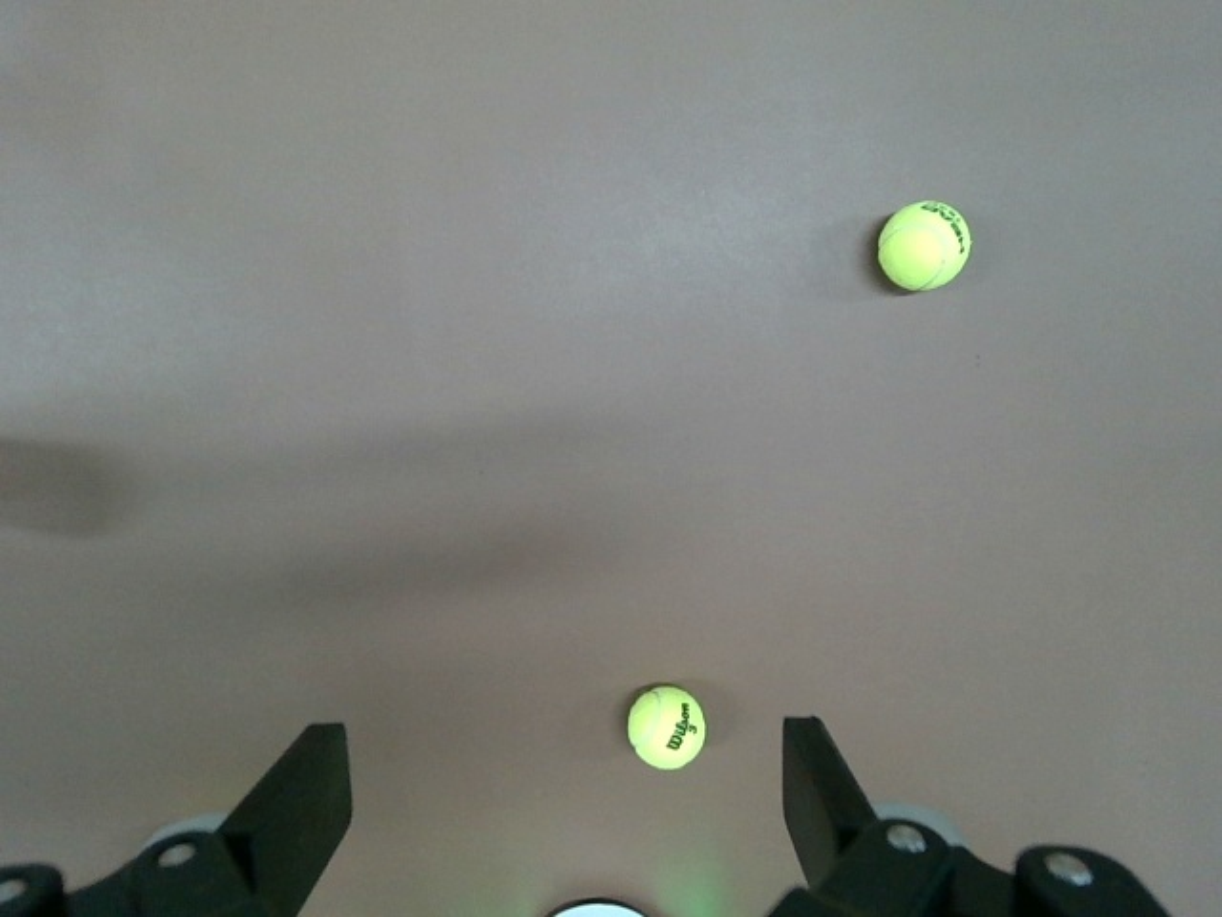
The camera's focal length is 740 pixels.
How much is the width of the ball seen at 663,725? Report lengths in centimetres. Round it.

About 7 cm.

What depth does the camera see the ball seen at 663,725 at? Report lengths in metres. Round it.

About 0.63 m.

